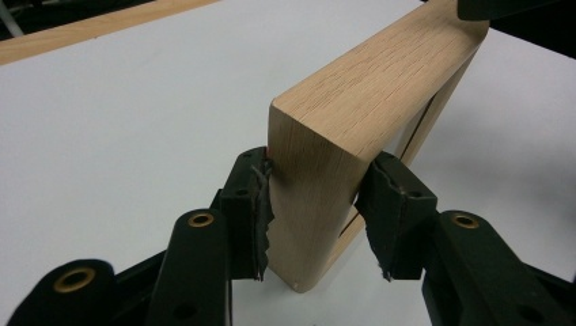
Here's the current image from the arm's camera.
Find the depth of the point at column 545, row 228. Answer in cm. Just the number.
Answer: 20.4
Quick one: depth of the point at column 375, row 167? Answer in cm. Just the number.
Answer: 8.0
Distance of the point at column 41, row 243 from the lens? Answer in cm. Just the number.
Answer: 17.4
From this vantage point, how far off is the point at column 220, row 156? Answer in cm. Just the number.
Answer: 22.6
